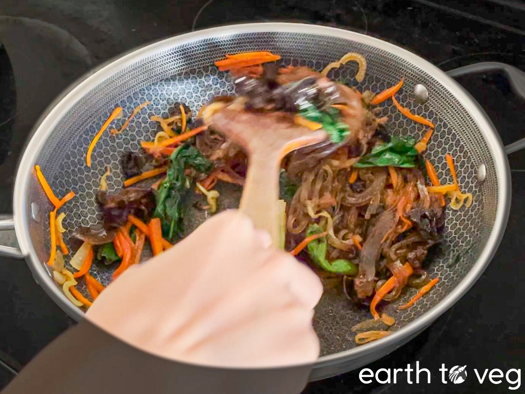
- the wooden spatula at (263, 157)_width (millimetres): 71
